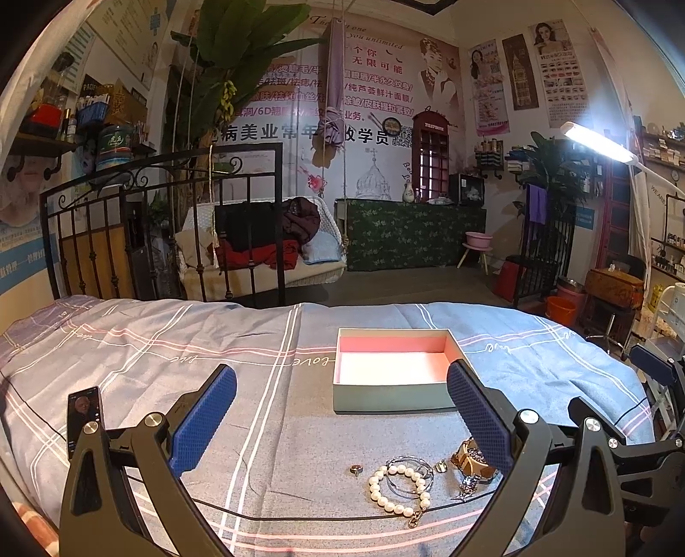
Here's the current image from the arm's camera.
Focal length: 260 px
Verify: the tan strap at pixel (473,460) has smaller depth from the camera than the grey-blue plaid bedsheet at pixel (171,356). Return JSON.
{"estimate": true}
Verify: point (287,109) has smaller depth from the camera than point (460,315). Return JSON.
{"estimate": false}
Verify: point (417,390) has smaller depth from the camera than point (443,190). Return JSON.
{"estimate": true}
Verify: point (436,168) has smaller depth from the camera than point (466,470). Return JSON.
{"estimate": false}
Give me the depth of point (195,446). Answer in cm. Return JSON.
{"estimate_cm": 6.7}
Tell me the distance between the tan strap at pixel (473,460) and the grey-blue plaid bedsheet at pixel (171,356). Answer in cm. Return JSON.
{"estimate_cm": 52.7}
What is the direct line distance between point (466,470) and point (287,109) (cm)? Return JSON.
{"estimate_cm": 310.9}
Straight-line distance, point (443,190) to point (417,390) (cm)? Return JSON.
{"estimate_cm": 339.2}
